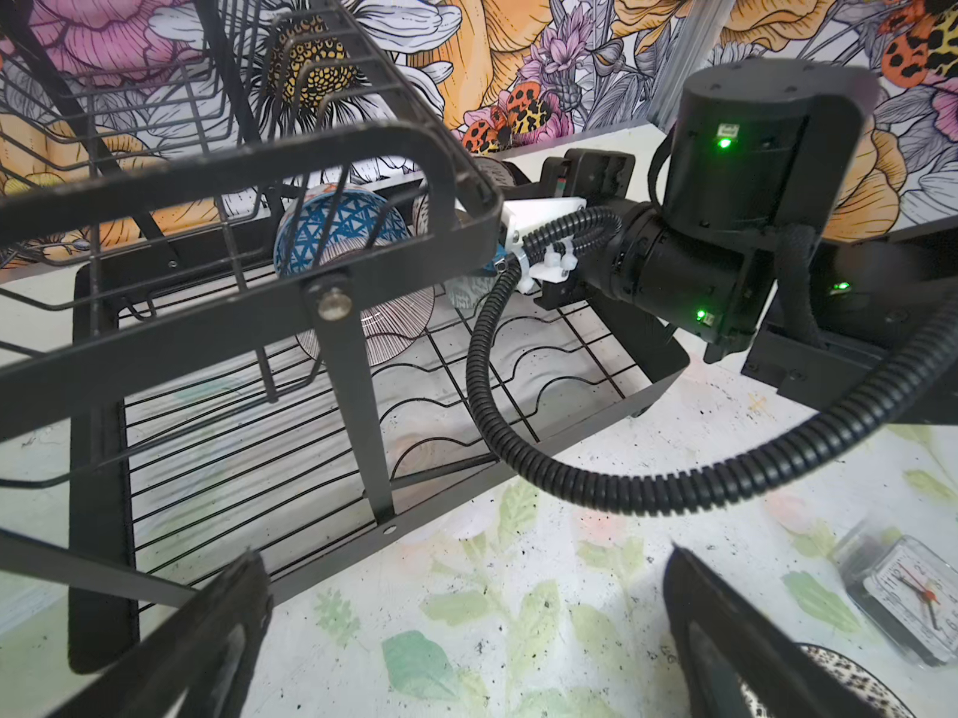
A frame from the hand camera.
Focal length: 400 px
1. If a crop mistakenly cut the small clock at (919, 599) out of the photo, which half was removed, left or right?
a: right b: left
a
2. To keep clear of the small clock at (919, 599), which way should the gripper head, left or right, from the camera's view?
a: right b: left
b
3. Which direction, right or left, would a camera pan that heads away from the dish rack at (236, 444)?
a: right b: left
a
